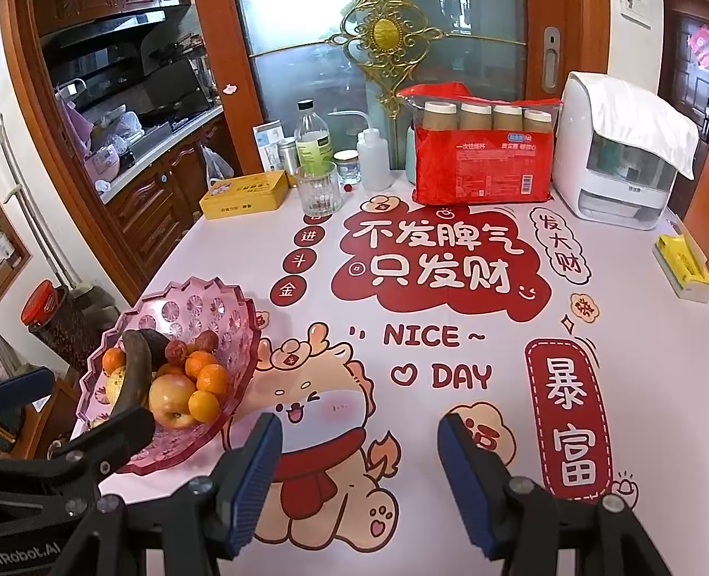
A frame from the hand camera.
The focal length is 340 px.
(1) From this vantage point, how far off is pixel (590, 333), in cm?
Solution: Its depth is about 36.5 centimeters.
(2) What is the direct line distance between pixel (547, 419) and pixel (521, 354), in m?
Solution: 0.089 meters or so.
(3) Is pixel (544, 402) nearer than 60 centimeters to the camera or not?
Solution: yes
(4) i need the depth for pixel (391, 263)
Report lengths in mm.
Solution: It's 501 millimeters away.
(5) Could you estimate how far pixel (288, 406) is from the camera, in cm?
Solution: 35.0 centimeters, roughly.
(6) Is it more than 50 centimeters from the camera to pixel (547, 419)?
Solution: no
